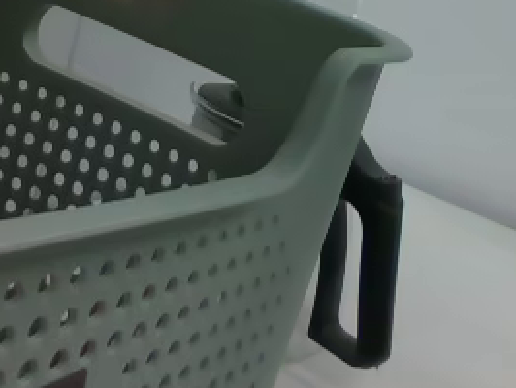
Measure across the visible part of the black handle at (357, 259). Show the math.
Actual span ≈ 10.1 cm
Endpoints: (347, 362), (368, 150)
Span in pixels = √((368 - 347)² + (362 - 150)²) = 213 px
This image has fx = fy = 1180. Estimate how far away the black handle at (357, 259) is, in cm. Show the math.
Distance from the camera = focal length · actual span / span in pixels = 1180 · 10.1 / 213 = 56.0 cm
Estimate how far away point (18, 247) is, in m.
0.23
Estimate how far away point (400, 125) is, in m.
1.00
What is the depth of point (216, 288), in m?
0.33
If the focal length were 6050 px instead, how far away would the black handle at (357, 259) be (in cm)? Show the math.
Distance from the camera = focal length · actual span / span in pixels = 6050 · 10.1 / 213 = 286.9 cm
